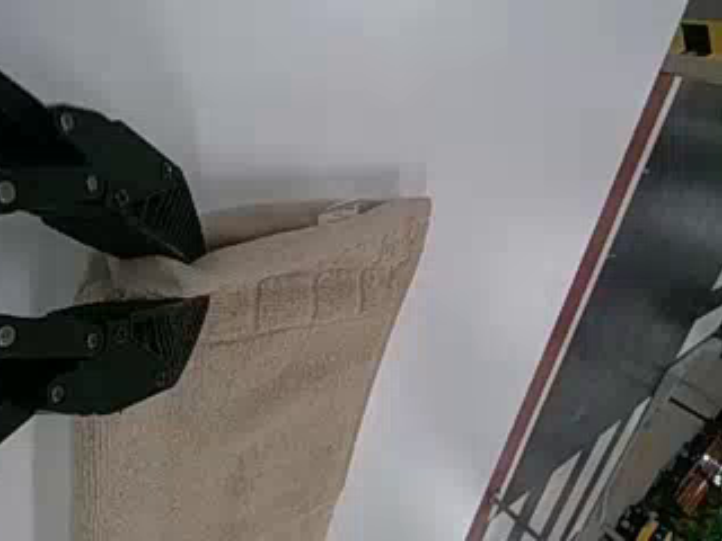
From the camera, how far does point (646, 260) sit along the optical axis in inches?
140.80

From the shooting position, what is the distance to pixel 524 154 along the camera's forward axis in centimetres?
32.8

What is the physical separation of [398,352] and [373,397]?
0.037 meters

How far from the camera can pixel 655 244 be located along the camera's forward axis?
3551mm

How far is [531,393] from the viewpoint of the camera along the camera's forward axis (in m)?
3.147

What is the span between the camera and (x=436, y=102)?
0.845 ft

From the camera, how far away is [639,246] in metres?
3.353

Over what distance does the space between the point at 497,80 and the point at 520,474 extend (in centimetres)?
400.9

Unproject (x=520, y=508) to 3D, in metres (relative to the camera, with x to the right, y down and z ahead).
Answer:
(1.354, 2.026, 4.106)

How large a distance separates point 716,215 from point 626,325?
4.714 ft

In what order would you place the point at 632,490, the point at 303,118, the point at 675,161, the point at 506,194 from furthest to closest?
the point at 632,490, the point at 675,161, the point at 506,194, the point at 303,118

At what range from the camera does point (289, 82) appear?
0.201 metres

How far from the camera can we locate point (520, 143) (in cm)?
31.9

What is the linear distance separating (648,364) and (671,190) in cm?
249.1

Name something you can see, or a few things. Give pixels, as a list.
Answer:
- towel [267, 395]

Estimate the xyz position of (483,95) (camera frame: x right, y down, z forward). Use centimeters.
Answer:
(7.1, -10.0, 27.8)

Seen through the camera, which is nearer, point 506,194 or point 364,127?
point 364,127

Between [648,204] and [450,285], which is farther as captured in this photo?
[648,204]
